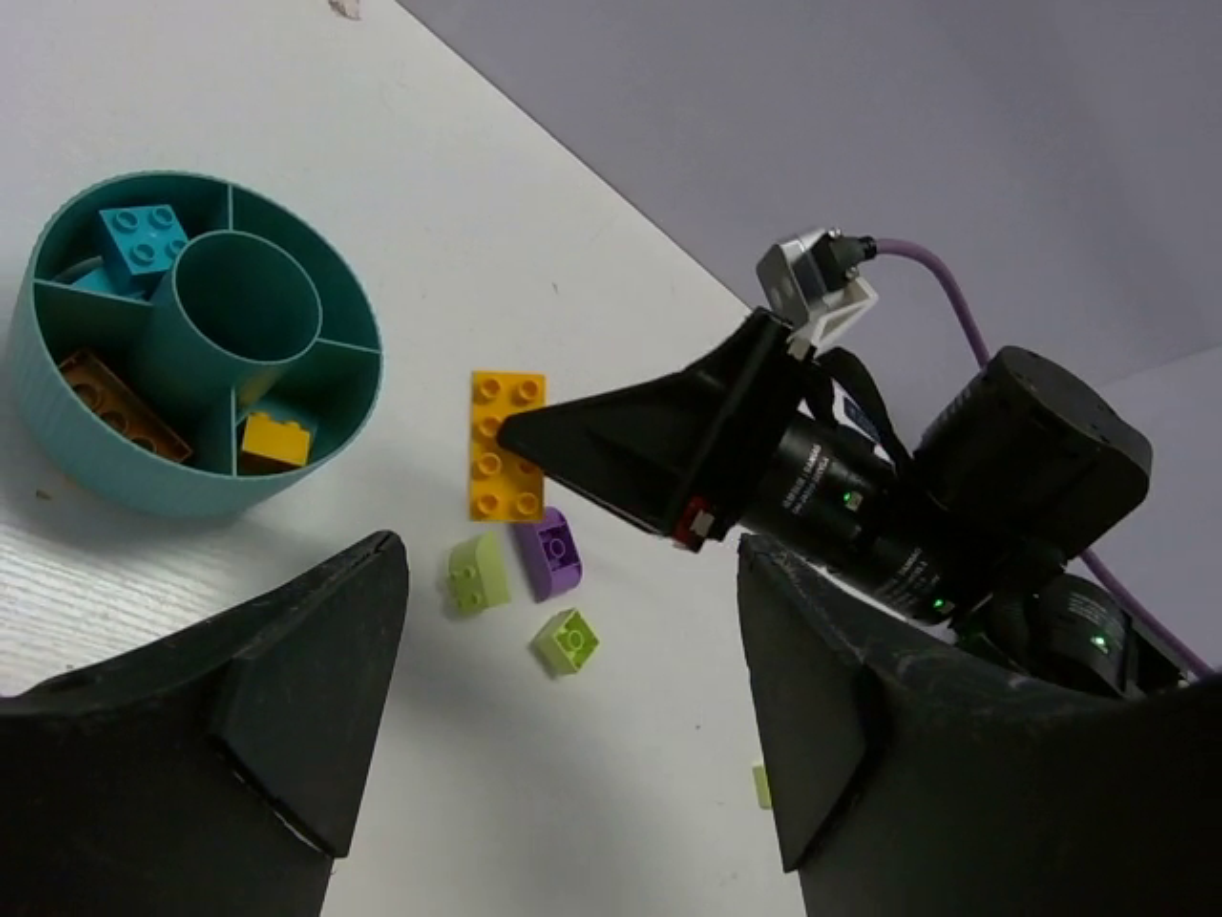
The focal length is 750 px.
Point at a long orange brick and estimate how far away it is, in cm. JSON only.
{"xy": [489, 486], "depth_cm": 31.3}
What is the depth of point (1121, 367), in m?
0.894
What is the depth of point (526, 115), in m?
0.689
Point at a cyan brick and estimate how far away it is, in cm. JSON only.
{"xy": [144, 234], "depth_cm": 33.3}
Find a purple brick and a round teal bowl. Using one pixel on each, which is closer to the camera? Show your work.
Purple brick: pixel (556, 554), depth ≈ 52.4 cm
Round teal bowl: pixel (193, 488), depth ≈ 31.8 cm
Comparison: 31.8 < 52.4
Closer to the camera: round teal bowl
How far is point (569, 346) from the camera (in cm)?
63.5
